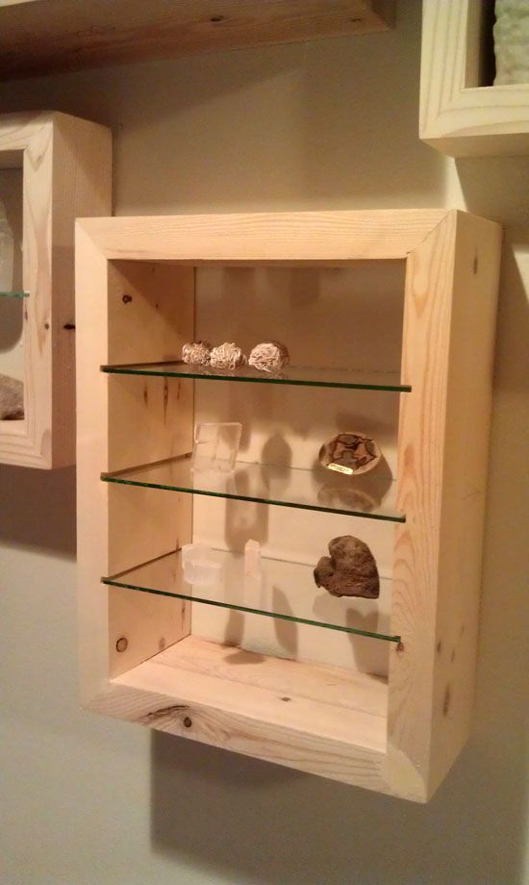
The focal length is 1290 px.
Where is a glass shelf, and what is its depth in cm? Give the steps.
Location: (283, 376)
Opposite edges: (101, 367), (410, 388)
Span in the image = √((410 − 101)² + (388 − 367)²) = 310 px
Physical span ≈ 25.3 cm
Depth = focal length × physical span / span in the image = 1290 × 25.3 / 310 = 105.3 cm
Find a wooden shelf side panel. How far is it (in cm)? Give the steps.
Location: (440, 494)
Opposite edges: (425, 797), (454, 211)
Span in the image = √((454 − 425)² + (797 − 211)²) = 587 px
Physical span ≈ 44.3 cm
Depth = focal length × physical span / span in the image = 1290 × 44.3 / 587 = 97.4 cm
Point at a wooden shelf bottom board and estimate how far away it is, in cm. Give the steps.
Location: (260, 705)
Opposite edges: (113, 679), (384, 731)
Span in the image = √((384 − 113)² + (731 − 679)²) = 276 px
Physical span ≈ 22.8 cm
Depth = focal length × physical span / span in the image = 1290 × 22.8 / 276 = 106.6 cm
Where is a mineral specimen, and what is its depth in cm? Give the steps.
Location: (348, 569)
Opposite edges: (329, 551), (377, 596)
Span in the image = √((377 − 329)² + (596 − 551)²) = 66 px
Physical span ≈ 5.4 cm
Depth = focal length × physical span / span in the image = 1290 × 5.4 / 66 = 105.5 cm
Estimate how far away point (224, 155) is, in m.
1.16
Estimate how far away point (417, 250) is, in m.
0.94
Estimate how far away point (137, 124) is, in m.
1.21
